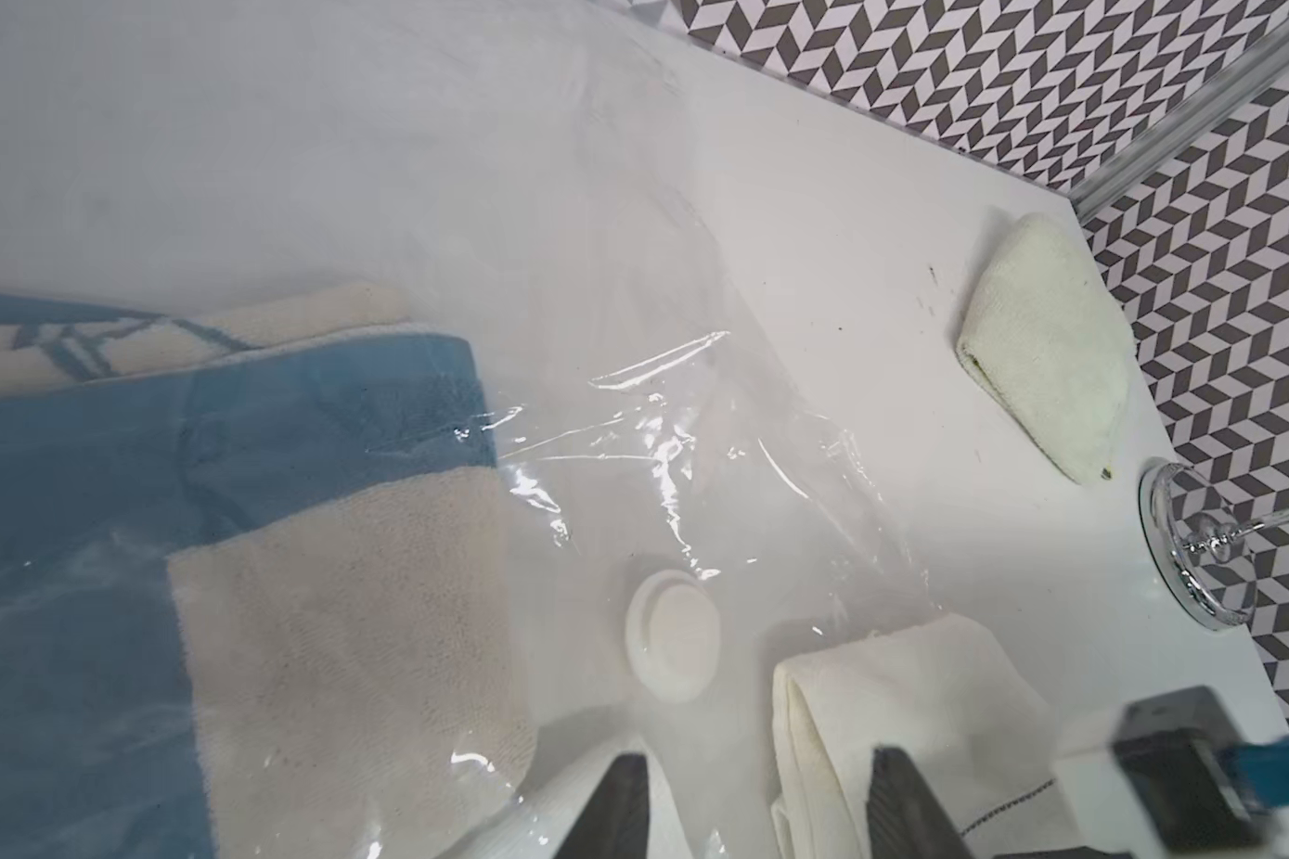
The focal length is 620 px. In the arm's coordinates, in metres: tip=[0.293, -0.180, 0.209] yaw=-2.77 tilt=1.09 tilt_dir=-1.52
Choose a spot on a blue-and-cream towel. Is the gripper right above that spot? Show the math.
Blue-and-cream towel: pixel (220, 535)
Spot straight below the gripper: (454, 767)
Gap right in the image ≈ -0.091 m
Gap up in the image ≈ 0.060 m
Image right, in the arm's axes = (cos(yaw), sin(yaw)) = (cos(-2.77), sin(-2.77)) = (-0.932, -0.363)
Image up, in the arm's axes = (-sin(yaw), cos(yaw)) = (0.363, -0.932)
Move = gap right · image right + gap up · image up = -0.091 · (-0.932, -0.363) + 0.060 · (0.363, -0.932) = (0.107, -0.023) m
Goal = tip + move = (0.293, -0.180) + (0.107, -0.023) = (0.400, -0.203) m
Length of the move = √(0.107² + (-0.023)²) = 0.109 m
Lined up (within 0.02 m)? 0.109 ≥ 0.02, so no
